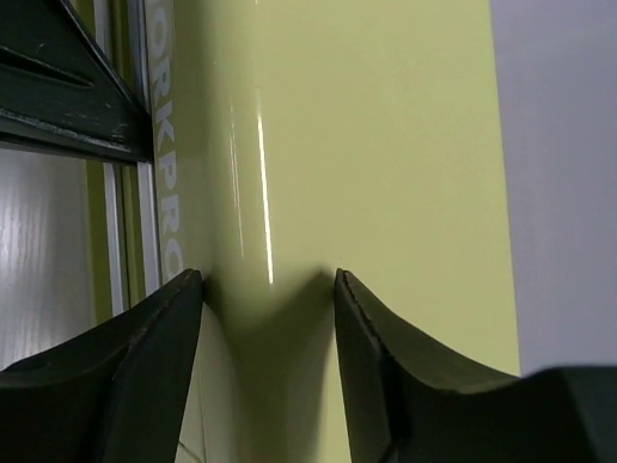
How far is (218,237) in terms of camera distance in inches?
5.59

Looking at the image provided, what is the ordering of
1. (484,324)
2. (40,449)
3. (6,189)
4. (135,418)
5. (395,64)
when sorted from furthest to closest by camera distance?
(6,189) → (484,324) → (395,64) → (135,418) → (40,449)

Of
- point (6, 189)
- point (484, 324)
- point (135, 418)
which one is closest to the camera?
point (135, 418)

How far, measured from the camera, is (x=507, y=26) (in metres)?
0.422

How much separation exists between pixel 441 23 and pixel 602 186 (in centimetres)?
24.1

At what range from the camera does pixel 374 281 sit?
162 millimetres

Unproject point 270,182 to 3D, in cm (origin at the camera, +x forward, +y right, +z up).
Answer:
(14.2, -1.2, 1.5)

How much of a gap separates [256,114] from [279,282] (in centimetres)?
5.1

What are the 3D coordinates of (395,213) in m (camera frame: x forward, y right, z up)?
(0.169, 0.031, 0.006)

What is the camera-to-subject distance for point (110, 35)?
0.230 m

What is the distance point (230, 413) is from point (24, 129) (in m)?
0.120

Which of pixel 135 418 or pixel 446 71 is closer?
pixel 135 418

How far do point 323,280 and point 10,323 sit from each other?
22.0cm

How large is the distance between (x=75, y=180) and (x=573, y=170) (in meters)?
0.369

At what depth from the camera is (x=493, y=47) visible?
0.213 m

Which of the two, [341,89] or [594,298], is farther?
[594,298]

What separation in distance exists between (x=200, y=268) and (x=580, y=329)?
33.4cm

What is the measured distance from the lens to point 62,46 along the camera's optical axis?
0.164 meters

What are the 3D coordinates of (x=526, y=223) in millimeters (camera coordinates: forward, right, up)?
(405, 185, 7)

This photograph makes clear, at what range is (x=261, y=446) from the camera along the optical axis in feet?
0.454

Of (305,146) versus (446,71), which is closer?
(305,146)

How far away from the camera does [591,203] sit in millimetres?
364

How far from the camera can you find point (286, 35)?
0.146 metres
